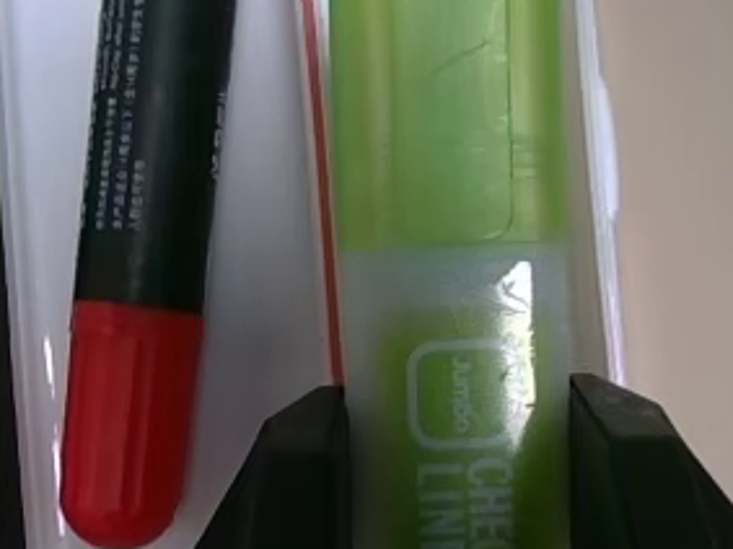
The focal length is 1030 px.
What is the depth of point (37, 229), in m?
0.14
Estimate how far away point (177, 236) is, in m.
0.14
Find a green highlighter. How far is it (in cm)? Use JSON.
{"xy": [446, 84], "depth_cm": 11.0}
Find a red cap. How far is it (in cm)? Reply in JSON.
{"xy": [130, 402], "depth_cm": 13.4}
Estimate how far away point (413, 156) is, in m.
0.11
